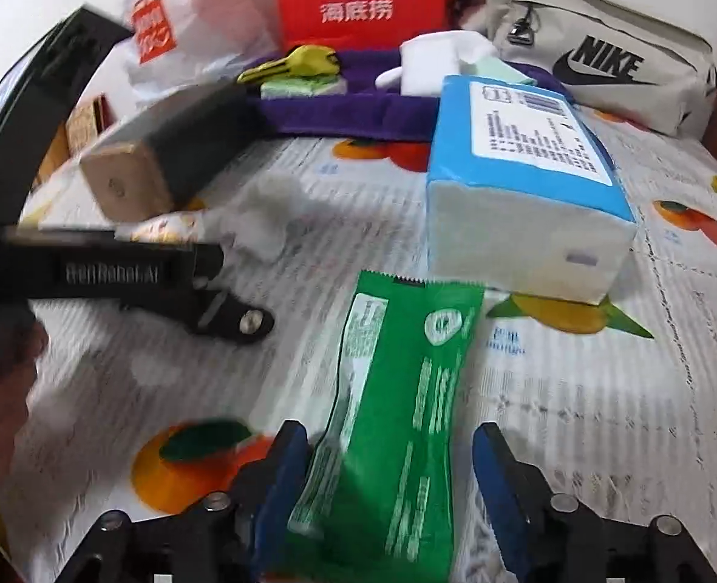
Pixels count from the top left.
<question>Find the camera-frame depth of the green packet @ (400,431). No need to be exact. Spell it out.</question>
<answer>Twelve centimetres.</answer>
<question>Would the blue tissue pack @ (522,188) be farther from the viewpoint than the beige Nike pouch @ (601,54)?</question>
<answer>No.</answer>
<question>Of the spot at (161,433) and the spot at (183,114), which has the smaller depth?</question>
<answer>The spot at (161,433).</answer>
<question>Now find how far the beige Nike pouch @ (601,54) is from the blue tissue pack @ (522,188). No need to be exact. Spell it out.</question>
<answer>Thirty-nine centimetres.</answer>
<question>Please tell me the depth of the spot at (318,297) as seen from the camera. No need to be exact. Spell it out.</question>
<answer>Seventeen centimetres.</answer>
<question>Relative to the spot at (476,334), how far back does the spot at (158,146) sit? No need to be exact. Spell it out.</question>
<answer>Five centimetres.</answer>
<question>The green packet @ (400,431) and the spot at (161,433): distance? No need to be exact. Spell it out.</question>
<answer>Ten centimetres.</answer>
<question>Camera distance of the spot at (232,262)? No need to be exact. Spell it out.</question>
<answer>Nineteen centimetres.</answer>
